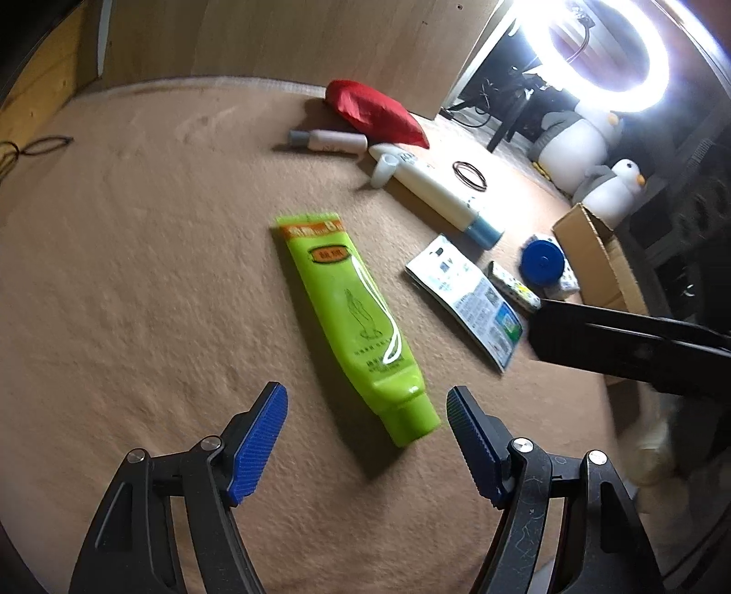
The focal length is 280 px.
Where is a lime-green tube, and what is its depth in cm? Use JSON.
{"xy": [374, 355], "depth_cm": 14.4}
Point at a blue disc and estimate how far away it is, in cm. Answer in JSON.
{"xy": [542, 262], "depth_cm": 24.4}
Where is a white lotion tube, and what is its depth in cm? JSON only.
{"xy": [445, 194], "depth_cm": 22.2}
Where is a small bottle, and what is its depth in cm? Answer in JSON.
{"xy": [331, 141], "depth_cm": 21.5}
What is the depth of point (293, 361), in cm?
14.3
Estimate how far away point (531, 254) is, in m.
0.251
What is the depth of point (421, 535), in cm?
12.2
